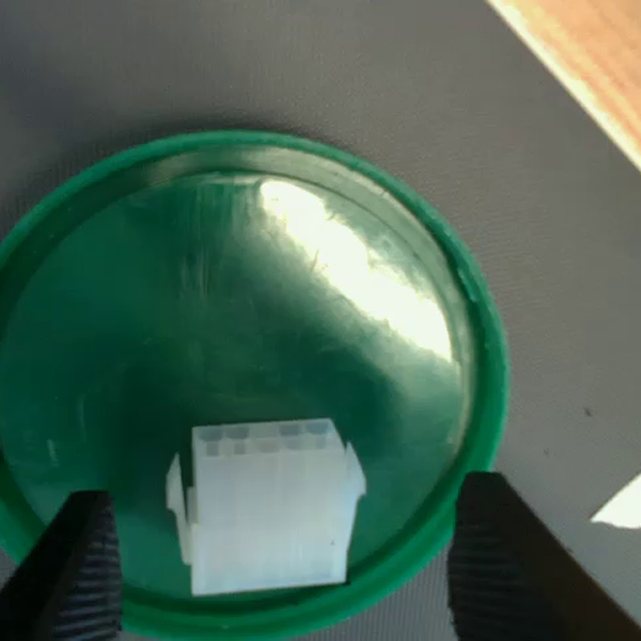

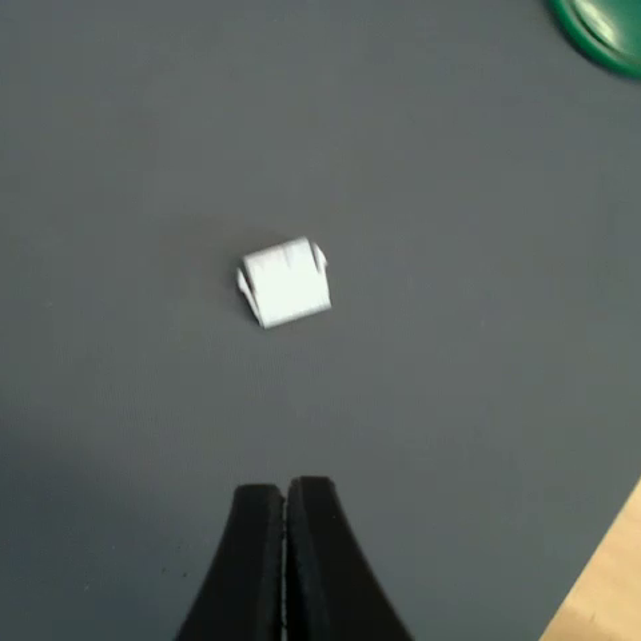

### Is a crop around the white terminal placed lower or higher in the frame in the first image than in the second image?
Lower.

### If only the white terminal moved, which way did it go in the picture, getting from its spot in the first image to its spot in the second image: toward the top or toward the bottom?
Toward the top.

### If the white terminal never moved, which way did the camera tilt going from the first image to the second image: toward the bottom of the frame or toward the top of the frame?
Toward the bottom of the frame.

